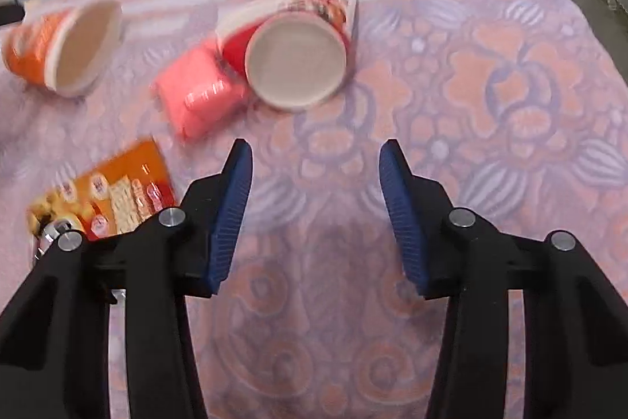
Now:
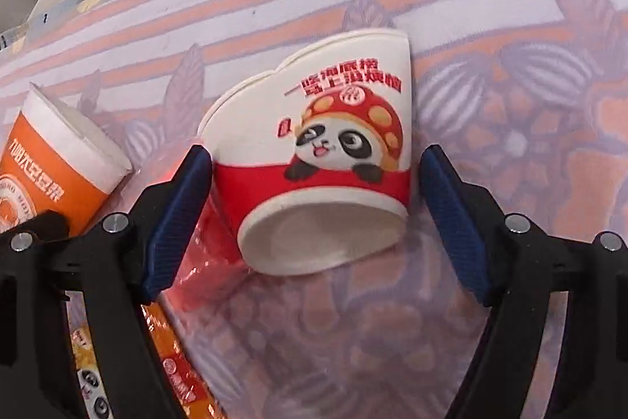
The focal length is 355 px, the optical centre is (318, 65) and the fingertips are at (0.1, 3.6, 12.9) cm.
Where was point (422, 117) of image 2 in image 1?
[360, 31]
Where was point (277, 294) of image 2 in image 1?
[254, 129]
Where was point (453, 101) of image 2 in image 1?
[380, 24]
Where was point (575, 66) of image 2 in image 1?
[461, 11]
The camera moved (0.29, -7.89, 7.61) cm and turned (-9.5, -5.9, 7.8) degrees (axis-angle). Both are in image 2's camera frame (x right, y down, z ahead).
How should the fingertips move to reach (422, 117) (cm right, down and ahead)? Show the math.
Same point in image 1: (360, 31)
Lens distortion: small
Corrected for the turn = (360, 31) rotated by (9.5, 5.9, -7.8) degrees = (390, -39)
Disparity in y = -39 - 117 = -156 px
Pixels from centre = -39 - 65 = -104 px
Depth = (focal length × move down - pixels from centre × move ahead) / disparity = (355 × (-7.89) - (-104) × 7.61) / (-156) = (-2800.95 - (-791.44)) / (-156) = -2009.51 / (-156) = 12.9 cm
Right of the camera ≈ 3.9 cm
Down from the camera ≈ 2.0 cm
Offset = (right, down, depth) - fingertips = (3.9, 2.0, 12.9) - (0.1, 3.6, 12.9) = (3.8, -1.6, 0.0) cm
Between the fingers? maybe
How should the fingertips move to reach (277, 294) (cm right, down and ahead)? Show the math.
Same point in image 1: (254, 129)
Lens distortion: too large to triangulate
Estimated depth ≈ 11.0 cm
Right of the camera ≈ -1.5 cm
Down from the camera ≈ 8.4 cm
Offset = (right, down, depth) - fingertips = (-1.5, 8.4, 11.0) - (0.1, 3.6, 12.9) = (-1.6, 4.8, -1.9) cm
Between the fingers? no
